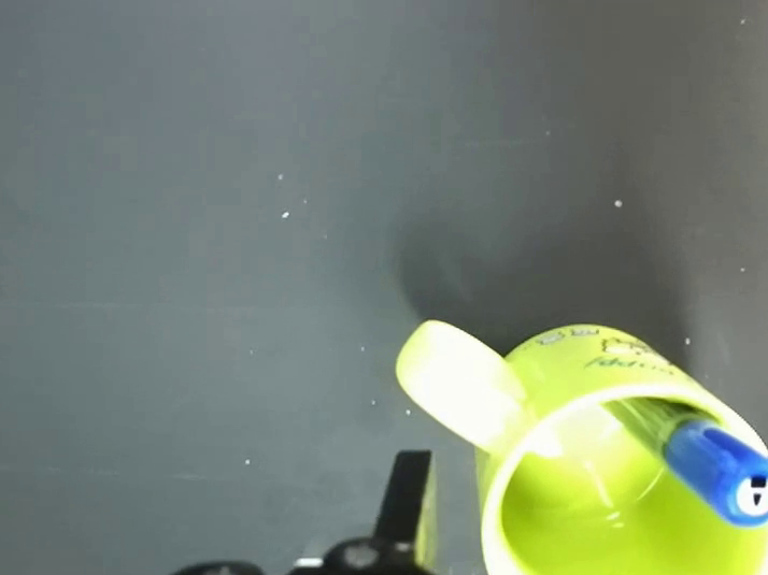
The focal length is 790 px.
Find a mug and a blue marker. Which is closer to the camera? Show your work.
Mug: pixel (621, 564), depth ≈ 27.8 cm
Blue marker: pixel (736, 478), depth ≈ 20.7 cm
Depths: 20.7 < 27.8
Closer: blue marker
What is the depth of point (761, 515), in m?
0.212
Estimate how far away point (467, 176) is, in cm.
28.4
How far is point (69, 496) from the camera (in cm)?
30.5
